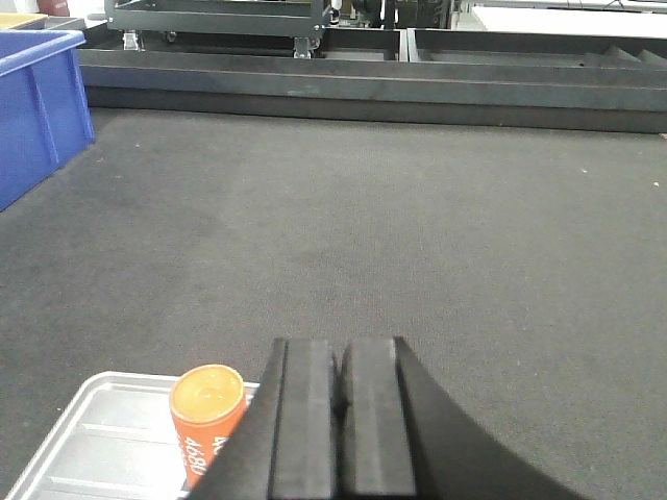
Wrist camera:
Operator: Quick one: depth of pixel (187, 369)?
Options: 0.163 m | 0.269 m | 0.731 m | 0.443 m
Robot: 0.443 m
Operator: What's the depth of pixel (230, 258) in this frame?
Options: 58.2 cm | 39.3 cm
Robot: 58.2 cm
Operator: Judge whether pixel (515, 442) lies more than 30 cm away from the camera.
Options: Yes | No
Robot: Yes
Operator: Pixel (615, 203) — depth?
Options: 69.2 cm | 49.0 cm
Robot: 69.2 cm
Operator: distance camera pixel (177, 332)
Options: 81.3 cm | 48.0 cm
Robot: 48.0 cm
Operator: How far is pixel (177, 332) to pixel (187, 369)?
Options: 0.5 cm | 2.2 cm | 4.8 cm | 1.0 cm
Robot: 4.8 cm
